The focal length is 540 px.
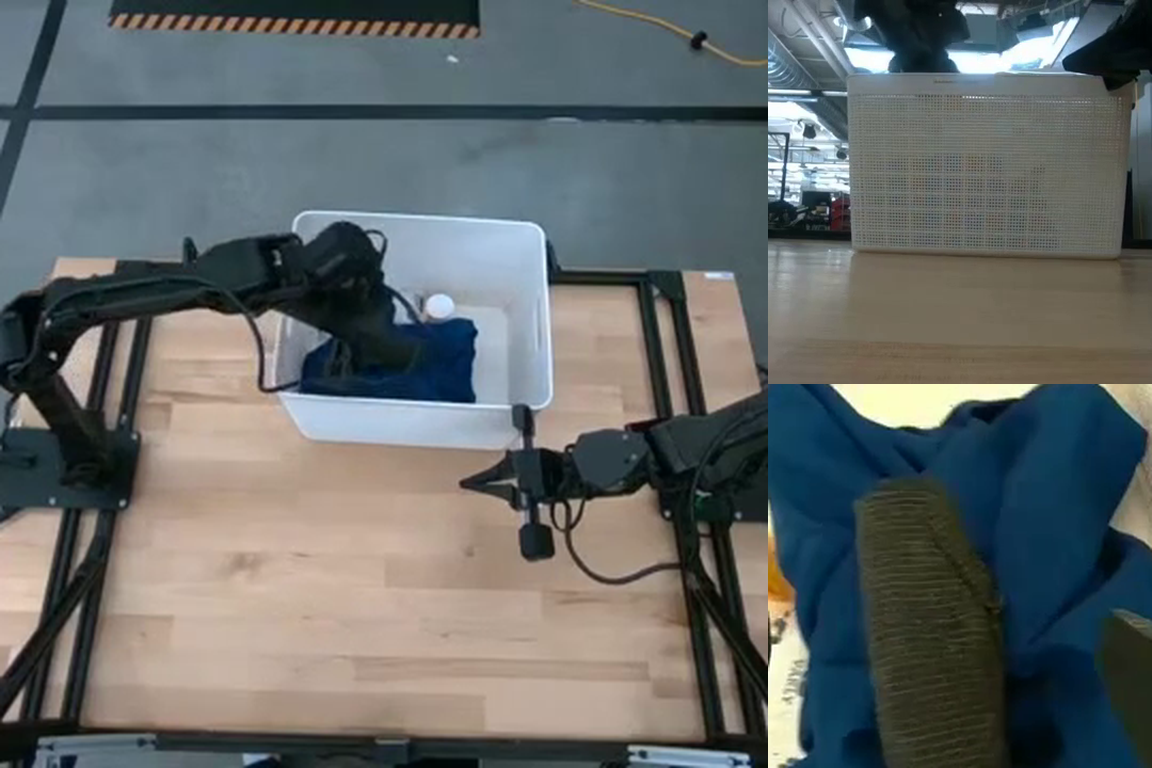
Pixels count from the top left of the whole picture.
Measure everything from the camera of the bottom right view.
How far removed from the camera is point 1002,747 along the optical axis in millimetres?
180

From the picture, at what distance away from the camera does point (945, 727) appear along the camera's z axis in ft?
0.57

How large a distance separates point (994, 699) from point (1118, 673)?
7.5cm

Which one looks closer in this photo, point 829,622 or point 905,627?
point 905,627

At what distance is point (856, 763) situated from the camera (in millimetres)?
191

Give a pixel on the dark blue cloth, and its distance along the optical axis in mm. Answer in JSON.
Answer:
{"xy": [1039, 496], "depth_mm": 217}

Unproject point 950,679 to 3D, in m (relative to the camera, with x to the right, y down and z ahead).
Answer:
(-0.004, 0.034, 0.177)

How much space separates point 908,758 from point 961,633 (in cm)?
4.3

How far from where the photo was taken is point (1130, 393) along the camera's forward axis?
26.8 cm

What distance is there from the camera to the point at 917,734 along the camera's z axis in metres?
0.17

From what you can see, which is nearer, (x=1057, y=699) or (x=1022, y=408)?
(x=1057, y=699)

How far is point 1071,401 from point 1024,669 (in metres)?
0.11

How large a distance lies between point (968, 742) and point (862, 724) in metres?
0.04

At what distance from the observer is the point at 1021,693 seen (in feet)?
0.65

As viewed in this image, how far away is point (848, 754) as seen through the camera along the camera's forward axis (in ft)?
0.63

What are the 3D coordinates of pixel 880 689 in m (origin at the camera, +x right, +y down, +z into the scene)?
(-0.026, 0.037, 0.172)

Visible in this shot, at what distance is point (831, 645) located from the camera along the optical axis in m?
0.21
